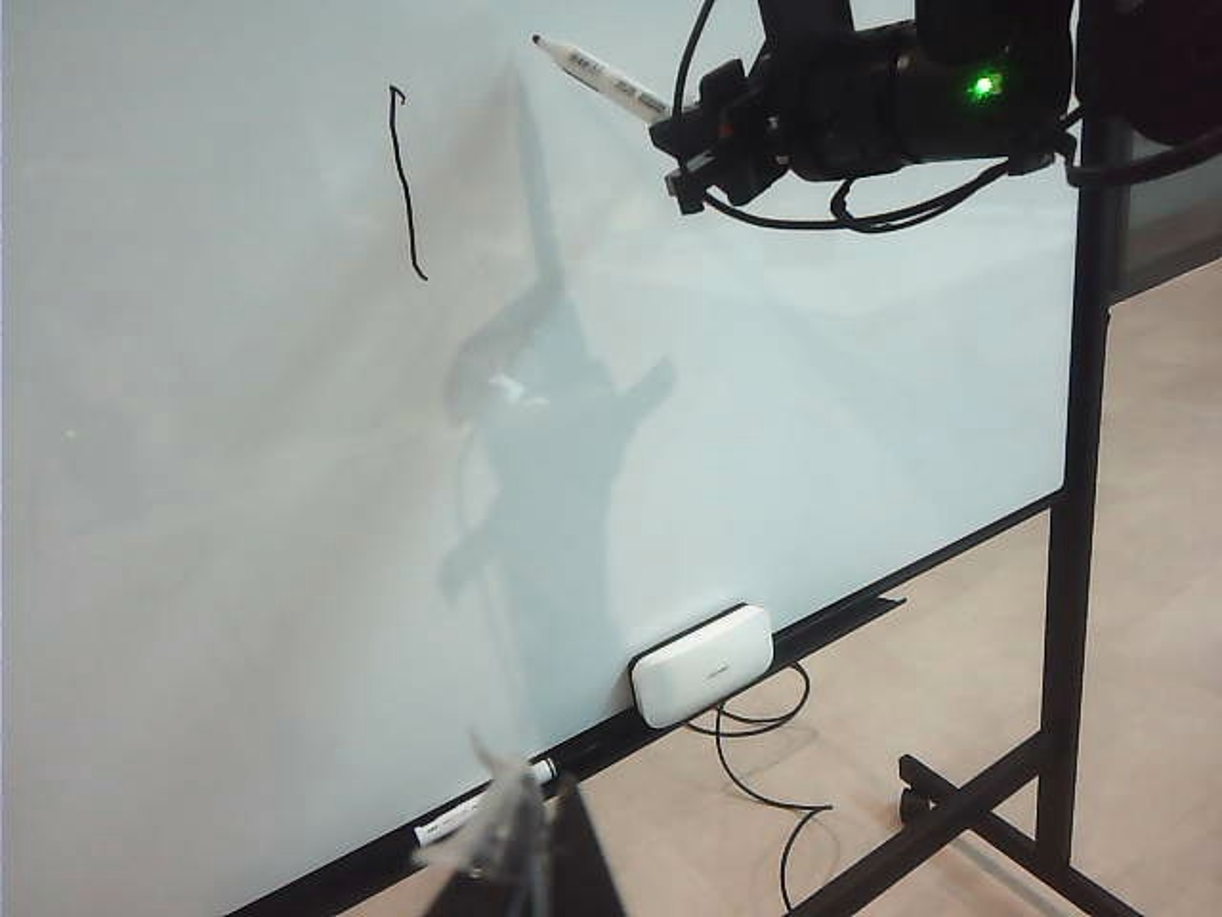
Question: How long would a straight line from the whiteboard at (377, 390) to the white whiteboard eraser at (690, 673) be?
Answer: 332 millimeters

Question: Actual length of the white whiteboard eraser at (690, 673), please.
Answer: 129 millimeters

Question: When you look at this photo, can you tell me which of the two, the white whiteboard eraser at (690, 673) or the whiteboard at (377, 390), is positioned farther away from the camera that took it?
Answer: the white whiteboard eraser

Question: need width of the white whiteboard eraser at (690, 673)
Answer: 65 millimeters

